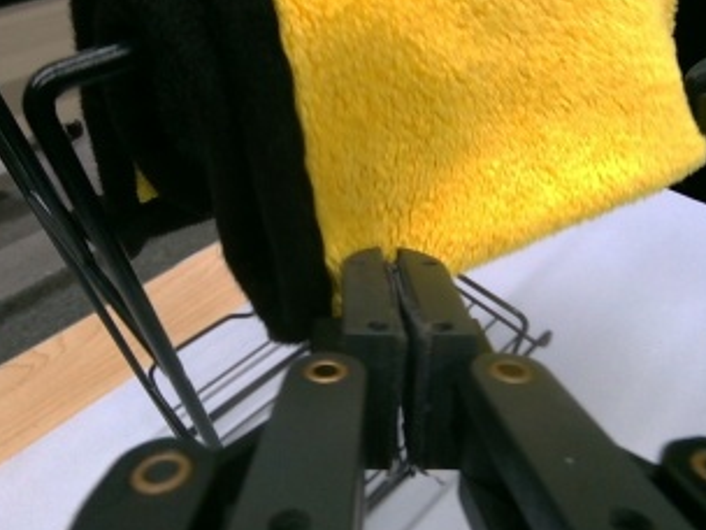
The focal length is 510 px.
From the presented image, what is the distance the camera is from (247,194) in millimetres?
111

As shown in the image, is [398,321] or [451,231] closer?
[398,321]

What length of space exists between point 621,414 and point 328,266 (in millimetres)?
286

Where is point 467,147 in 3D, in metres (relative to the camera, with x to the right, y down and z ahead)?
(0.030, -0.030, 0.131)

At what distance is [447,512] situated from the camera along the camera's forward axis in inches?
10.92

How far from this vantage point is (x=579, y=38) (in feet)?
0.44

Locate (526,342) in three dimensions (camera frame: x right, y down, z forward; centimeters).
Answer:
(12.1, 5.5, 35.8)

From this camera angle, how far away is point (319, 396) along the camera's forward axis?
6.4cm

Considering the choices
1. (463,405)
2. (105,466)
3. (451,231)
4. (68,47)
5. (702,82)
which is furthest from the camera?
(68,47)

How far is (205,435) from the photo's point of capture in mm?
133

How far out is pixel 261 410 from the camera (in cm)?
32.2

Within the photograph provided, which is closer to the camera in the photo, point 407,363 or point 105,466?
point 407,363

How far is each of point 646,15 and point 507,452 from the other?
0.14 metres

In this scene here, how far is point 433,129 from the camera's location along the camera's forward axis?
0.413ft

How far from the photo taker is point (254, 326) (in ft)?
1.22

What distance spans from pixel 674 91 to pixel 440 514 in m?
0.23

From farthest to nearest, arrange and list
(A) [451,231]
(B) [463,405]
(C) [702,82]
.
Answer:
(C) [702,82] > (A) [451,231] > (B) [463,405]

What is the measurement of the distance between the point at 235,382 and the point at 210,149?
0.26m

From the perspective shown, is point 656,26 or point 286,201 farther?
point 656,26

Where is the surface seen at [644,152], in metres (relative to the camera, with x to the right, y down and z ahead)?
(0.083, -0.032, 0.145)

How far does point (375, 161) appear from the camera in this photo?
0.403 ft
